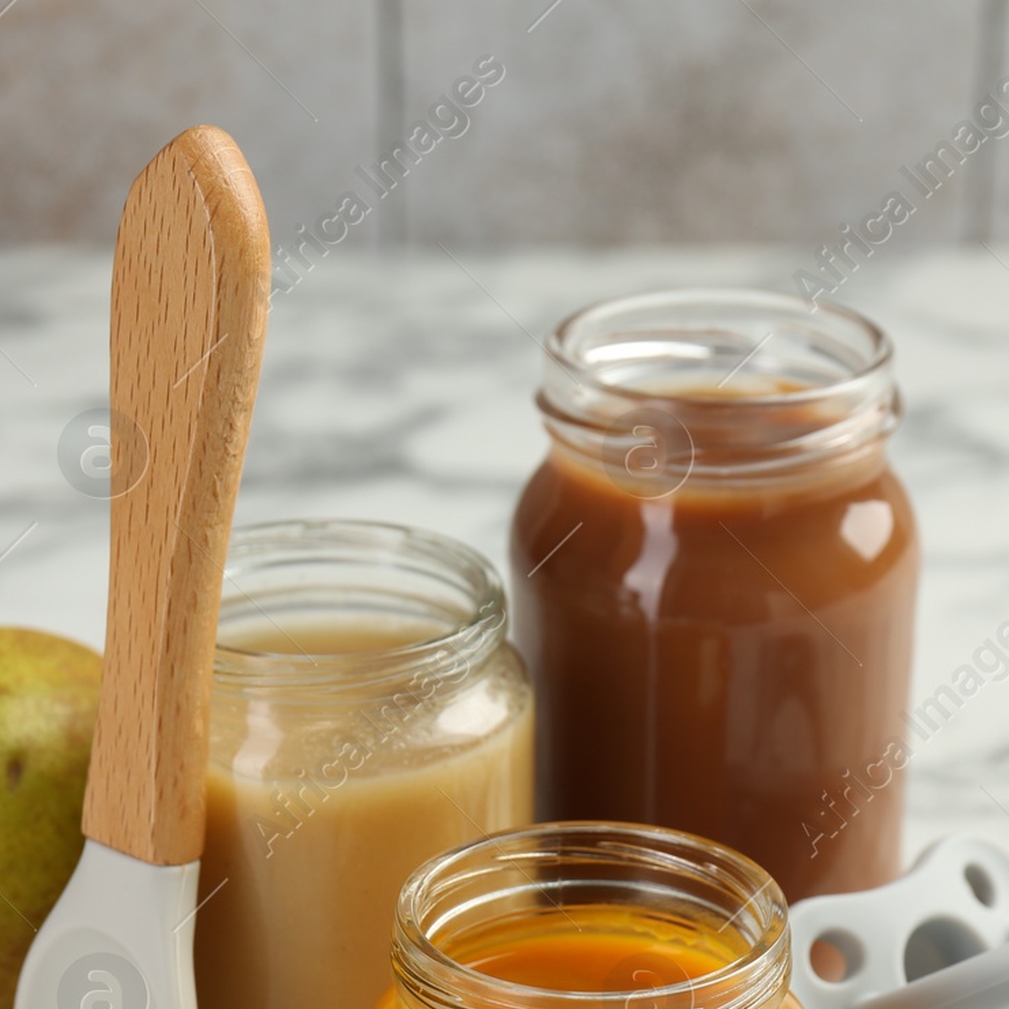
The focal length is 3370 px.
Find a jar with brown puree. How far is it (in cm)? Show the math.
Position in the image: (721, 582)
Edge pixels: (686, 294), (786, 896)
Size in the image = √((786 - 686)² + (896 - 294)²) = 610 px
Real size ≈ 8.8 cm
Distance = focal length × real size / size in the image = 3370 × 8.8 / 610 = 48.6 cm
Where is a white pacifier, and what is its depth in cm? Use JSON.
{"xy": [949, 1006], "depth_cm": 45.0}
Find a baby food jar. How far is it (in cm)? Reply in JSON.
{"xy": [339, 795], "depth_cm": 45.9}
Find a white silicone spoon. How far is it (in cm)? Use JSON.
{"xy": [153, 685], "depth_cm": 44.4}
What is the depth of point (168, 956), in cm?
45.5
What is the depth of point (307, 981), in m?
0.47
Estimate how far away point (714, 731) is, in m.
0.49
